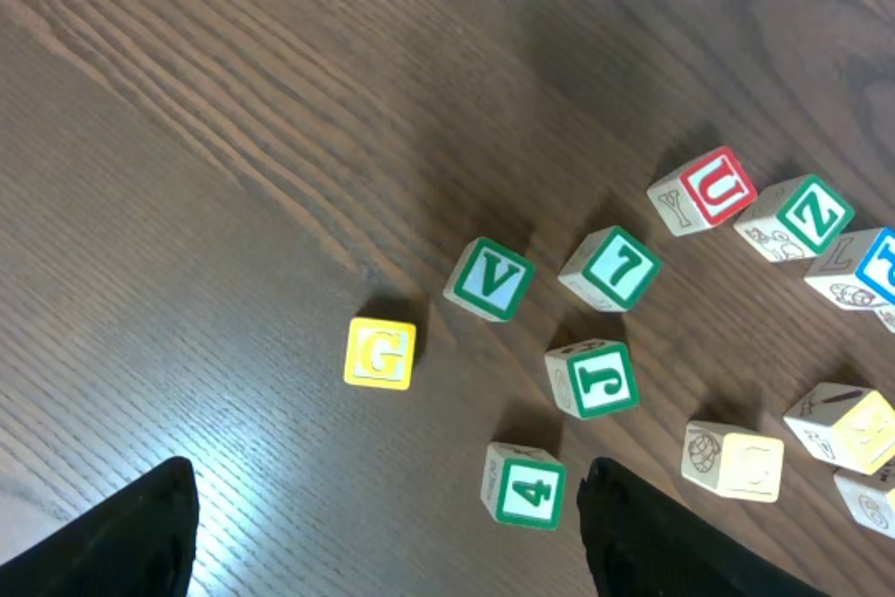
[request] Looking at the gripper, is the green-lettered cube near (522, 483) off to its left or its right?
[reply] right
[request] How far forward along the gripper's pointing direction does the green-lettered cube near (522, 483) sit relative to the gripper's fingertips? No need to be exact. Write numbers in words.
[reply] one hundred fourteen millimetres
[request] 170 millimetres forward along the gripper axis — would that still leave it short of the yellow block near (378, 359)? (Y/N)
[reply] N
